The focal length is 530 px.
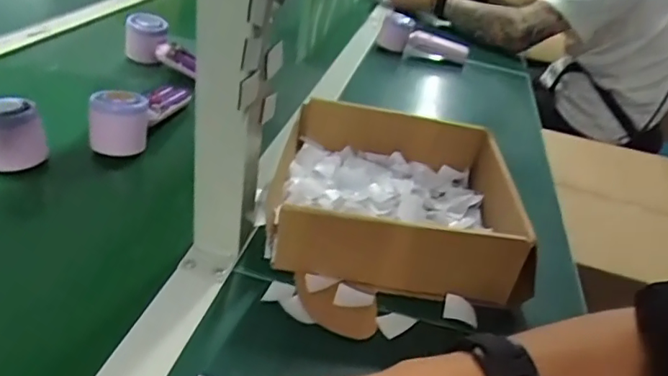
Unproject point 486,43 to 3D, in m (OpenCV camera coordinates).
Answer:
(0.336, -0.317, 1.171)

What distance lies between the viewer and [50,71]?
72.9 cm

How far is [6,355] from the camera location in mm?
530

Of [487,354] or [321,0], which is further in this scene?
[321,0]

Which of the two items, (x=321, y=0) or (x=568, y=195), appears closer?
(x=568, y=195)

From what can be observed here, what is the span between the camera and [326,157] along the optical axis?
0.547 meters

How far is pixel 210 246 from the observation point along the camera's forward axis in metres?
0.447

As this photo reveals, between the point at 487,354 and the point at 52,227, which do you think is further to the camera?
the point at 52,227

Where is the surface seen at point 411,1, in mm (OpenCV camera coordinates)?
(194, -468, 1334)

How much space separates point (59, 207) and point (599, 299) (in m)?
0.608

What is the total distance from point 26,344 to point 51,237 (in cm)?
11.0

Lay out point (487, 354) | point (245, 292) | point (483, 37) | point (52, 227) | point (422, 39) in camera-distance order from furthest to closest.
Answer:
point (483, 37)
point (422, 39)
point (52, 227)
point (245, 292)
point (487, 354)

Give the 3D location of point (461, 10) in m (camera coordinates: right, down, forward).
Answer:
(0.279, -0.389, 1.169)

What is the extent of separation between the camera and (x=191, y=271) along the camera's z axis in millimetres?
430

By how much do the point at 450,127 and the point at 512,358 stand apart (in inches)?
12.27

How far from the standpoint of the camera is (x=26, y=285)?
1.749ft

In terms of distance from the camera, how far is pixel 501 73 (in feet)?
3.147

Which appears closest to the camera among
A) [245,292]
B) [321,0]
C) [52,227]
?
[245,292]

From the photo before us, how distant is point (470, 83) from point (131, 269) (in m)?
0.658

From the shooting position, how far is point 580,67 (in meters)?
1.245

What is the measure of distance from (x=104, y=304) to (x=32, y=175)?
15.0 centimetres

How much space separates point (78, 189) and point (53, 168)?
0.105 ft

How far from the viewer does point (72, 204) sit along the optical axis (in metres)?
0.549
